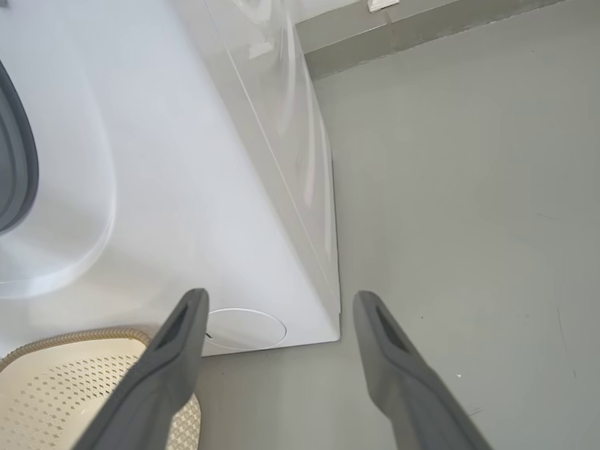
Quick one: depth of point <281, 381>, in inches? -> Around 18.0 in.
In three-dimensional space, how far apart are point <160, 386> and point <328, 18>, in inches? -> Approximately 41.7 in.
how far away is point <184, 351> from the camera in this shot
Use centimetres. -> Its depth is about 7.6 cm.
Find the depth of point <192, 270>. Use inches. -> The depth is 13.6 in.
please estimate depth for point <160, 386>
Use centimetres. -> The depth is 6.7 cm.
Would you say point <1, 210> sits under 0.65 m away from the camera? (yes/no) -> Yes
